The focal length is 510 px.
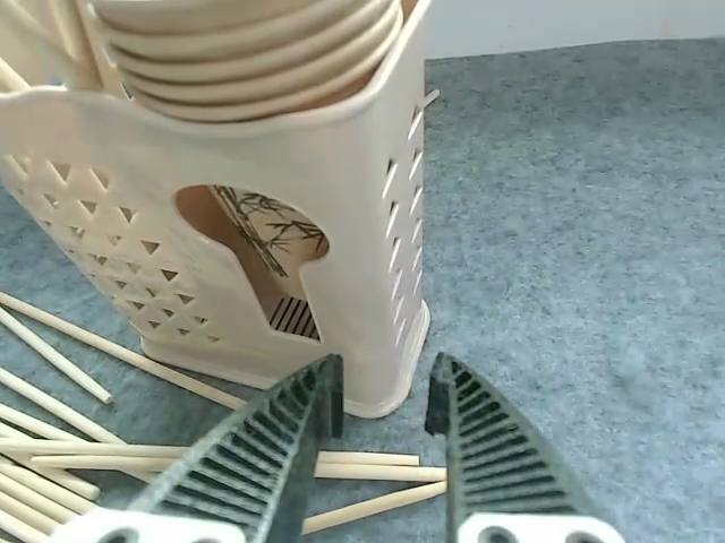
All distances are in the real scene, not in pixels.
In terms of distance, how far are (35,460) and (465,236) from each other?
0.239 metres

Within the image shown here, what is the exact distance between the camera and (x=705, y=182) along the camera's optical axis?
1.027ft

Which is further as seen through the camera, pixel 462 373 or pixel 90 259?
pixel 90 259

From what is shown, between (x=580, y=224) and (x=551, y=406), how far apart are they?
120 mm

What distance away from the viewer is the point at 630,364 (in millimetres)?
238

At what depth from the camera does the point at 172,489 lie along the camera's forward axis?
0.083 metres

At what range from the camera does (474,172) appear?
13.21 inches

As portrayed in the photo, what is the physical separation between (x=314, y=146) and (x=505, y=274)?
0.605ft

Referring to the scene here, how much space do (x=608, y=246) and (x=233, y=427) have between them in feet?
0.815

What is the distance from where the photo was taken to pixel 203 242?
164 millimetres

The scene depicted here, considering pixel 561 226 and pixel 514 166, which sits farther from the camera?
pixel 514 166

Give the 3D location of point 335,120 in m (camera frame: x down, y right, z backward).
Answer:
(-0.034, -0.009, -0.114)

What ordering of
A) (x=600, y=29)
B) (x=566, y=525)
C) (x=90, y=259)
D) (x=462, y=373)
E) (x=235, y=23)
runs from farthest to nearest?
(x=600, y=29) > (x=90, y=259) > (x=462, y=373) > (x=235, y=23) > (x=566, y=525)

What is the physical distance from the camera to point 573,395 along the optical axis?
23.1 cm

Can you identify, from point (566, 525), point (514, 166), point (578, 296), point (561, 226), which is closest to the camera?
point (566, 525)

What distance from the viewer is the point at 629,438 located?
0.709 ft

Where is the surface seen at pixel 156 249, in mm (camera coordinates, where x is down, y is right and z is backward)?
(-8, -76, -177)

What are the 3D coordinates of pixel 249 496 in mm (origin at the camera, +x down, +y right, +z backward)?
(37, -21, -84)

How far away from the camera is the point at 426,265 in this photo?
0.944ft

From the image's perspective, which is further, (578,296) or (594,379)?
(578,296)

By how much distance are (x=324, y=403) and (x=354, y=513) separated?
109mm

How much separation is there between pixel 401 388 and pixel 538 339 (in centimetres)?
7.3

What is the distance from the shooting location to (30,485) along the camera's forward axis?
220 mm
